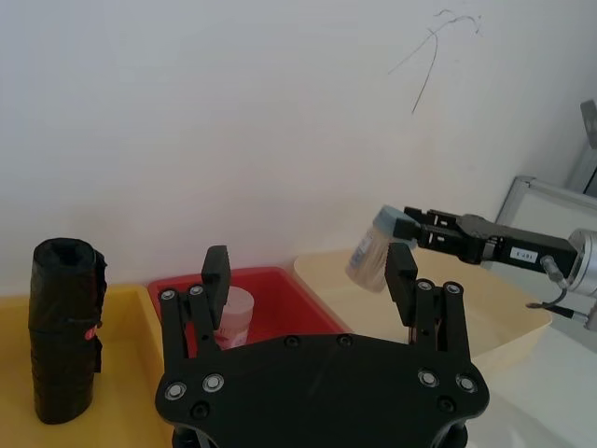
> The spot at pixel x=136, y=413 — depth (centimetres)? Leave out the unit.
34.9
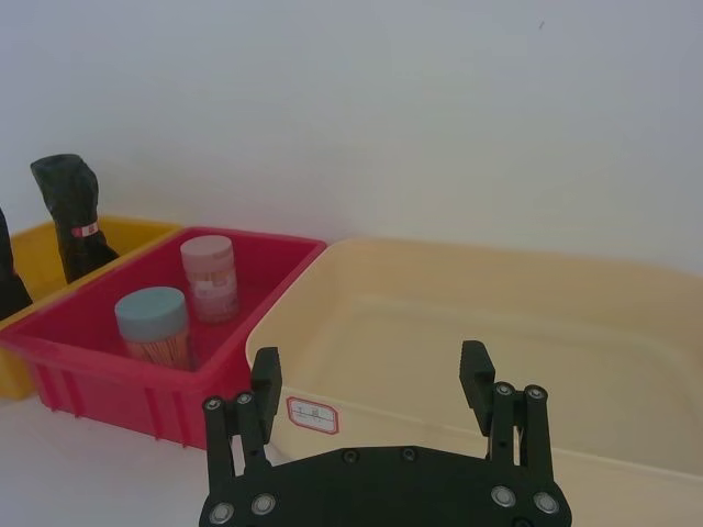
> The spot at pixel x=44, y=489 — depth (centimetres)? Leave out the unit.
28.2
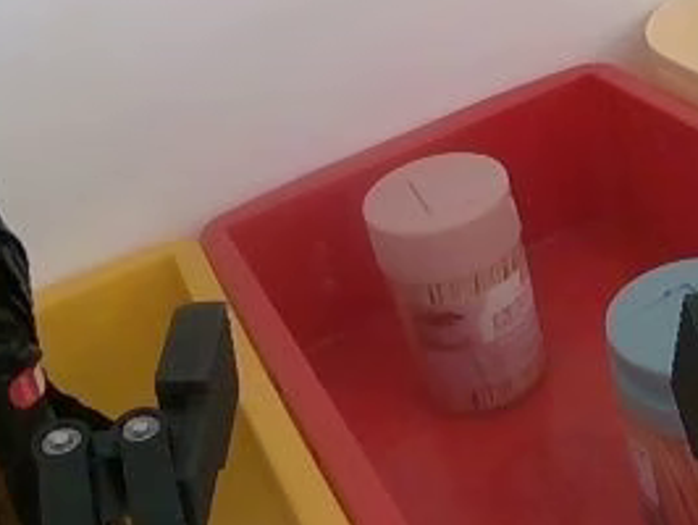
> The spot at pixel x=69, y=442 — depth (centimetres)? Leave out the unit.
15.2
